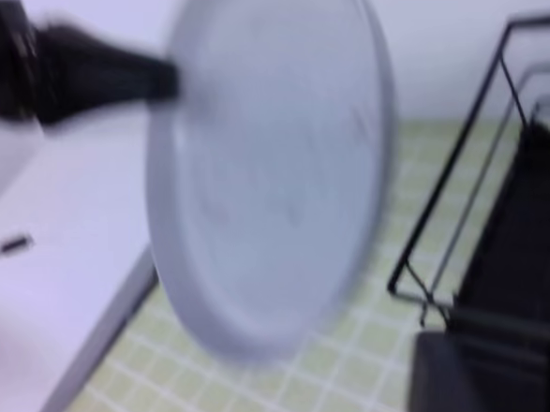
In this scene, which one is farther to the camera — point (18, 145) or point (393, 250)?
point (18, 145)

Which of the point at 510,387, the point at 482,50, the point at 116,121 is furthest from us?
the point at 116,121

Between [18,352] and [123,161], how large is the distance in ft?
1.132

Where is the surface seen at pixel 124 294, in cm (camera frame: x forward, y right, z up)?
(76.0, -20.2, -11.9)

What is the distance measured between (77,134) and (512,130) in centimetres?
83.8

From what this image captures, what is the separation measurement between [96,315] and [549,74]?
0.595 meters

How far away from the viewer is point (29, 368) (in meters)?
0.745

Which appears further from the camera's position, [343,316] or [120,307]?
[120,307]

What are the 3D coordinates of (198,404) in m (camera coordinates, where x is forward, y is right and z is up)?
(0.603, -0.082, -0.212)

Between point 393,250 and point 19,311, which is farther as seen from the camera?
point 19,311

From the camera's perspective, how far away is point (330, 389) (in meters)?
0.532

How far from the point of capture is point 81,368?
71.7 cm

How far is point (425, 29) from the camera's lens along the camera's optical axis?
577mm

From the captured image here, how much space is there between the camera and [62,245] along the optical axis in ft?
2.939

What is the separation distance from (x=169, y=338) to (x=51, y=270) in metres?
0.285

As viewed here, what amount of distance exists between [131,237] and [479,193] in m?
0.476

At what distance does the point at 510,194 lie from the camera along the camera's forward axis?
0.546 m

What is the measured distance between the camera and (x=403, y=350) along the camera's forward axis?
0.520 m

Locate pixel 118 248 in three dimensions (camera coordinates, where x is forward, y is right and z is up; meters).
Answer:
(0.812, -0.224, -0.061)

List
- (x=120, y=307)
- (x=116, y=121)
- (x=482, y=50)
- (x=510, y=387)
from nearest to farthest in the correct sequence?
(x=510, y=387) → (x=482, y=50) → (x=120, y=307) → (x=116, y=121)

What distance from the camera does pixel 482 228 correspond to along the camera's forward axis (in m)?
0.542

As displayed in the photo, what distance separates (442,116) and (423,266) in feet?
0.666

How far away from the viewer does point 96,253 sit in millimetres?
831
